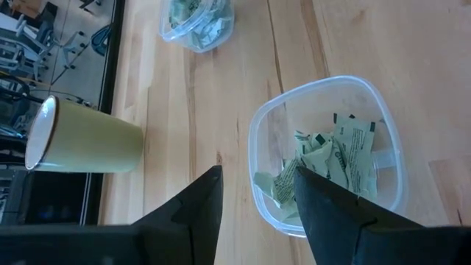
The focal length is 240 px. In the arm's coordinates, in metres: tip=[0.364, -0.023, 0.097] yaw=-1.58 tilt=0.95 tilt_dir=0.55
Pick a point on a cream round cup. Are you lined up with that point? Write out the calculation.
Cream round cup: pixel (84, 138)
Spot straight below the gripper: (325, 200)
Gap right in the picture ≈ -0.256 m
Gap up in the picture ≈ 0.087 m
Picture right, in the arm's axes = (cos(yaw), sin(yaw)) = (cos(-1.58), sin(-1.58)) = (-0.009, -1.000)
Picture up, in the arm's axes = (-sin(yaw), cos(yaw)) = (1.000, -0.009)
Move = gap right × picture right + gap up × picture up = -0.256 × (-0.009, -1.000) + 0.087 × (1.000, -0.009) = (0.089, 0.255) m
Goal = tip + move = (0.364, -0.023) + (0.089, 0.255) = (0.453, 0.232) m
Distance to move = √(0.089² + 0.255²) = 0.270 m
Lined up (within 0.02 m)? 0.270 ≥ 0.02, so no
